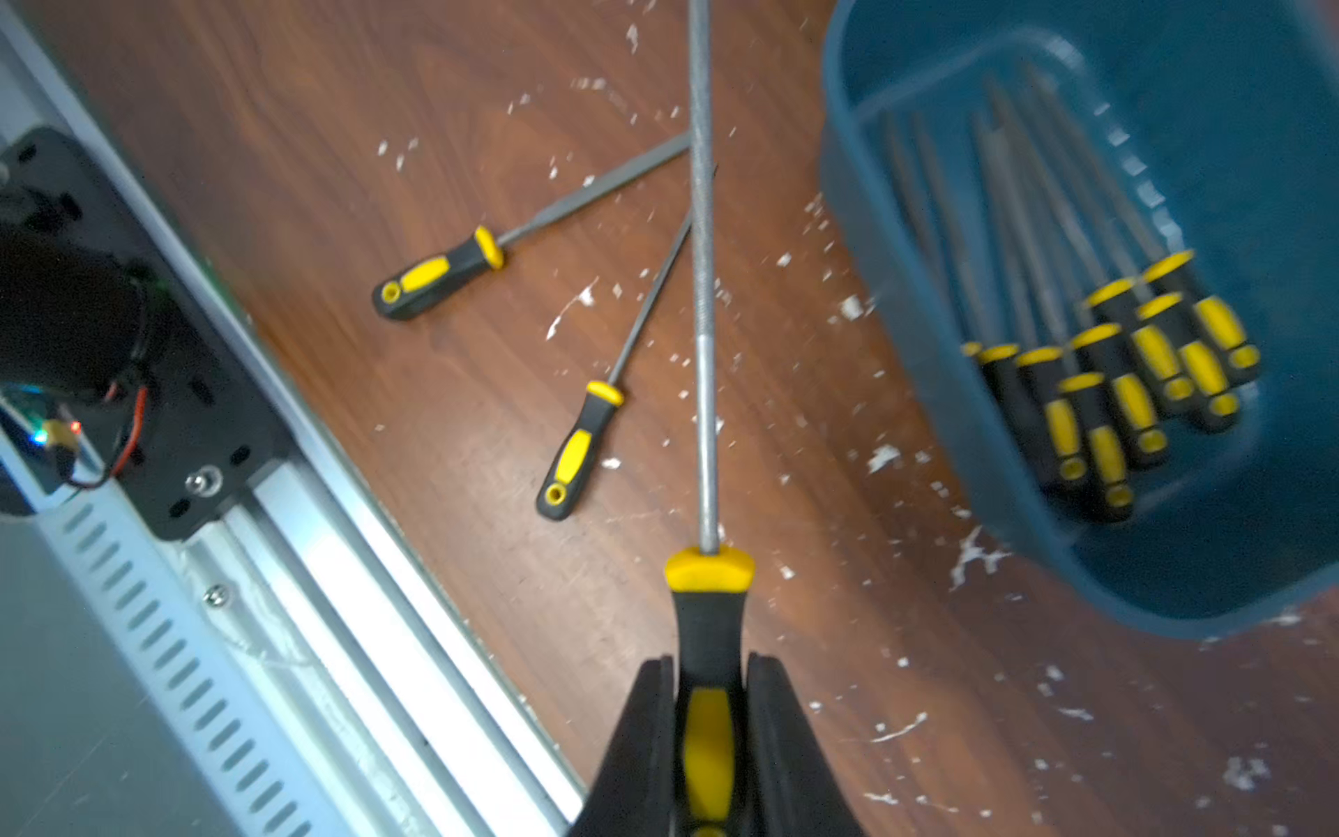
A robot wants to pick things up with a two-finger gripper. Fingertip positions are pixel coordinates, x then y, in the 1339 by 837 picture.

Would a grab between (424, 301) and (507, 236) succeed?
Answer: No

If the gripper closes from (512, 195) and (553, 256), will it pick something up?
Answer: No

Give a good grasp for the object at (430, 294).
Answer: [[454, 232], [485, 299]]

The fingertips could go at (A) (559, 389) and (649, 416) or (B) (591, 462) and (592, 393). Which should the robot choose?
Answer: A

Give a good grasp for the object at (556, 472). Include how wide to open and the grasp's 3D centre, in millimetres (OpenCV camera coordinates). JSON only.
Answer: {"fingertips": [[562, 396], [634, 432]], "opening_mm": 39, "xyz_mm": [-38, -3, 229]}

